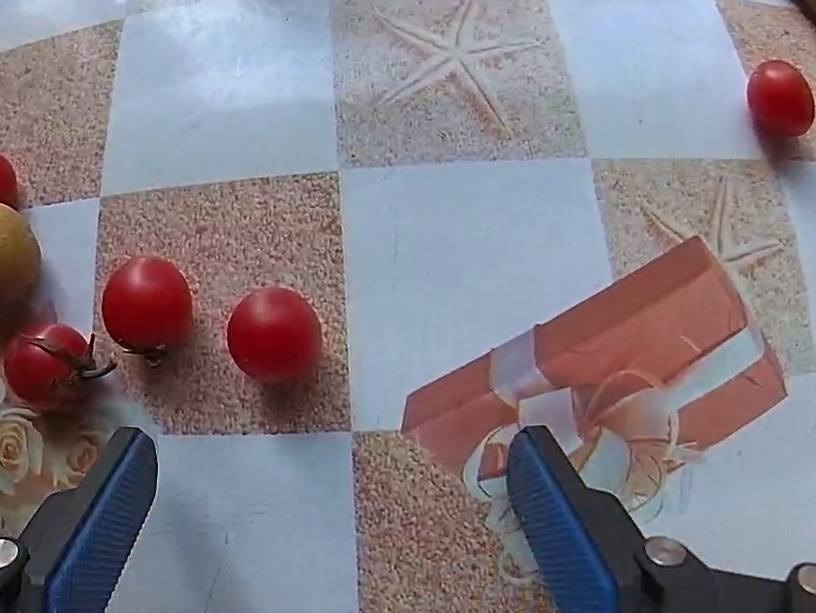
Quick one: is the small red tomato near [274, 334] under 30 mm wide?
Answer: Yes.
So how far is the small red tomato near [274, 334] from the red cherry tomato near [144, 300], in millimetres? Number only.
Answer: 31
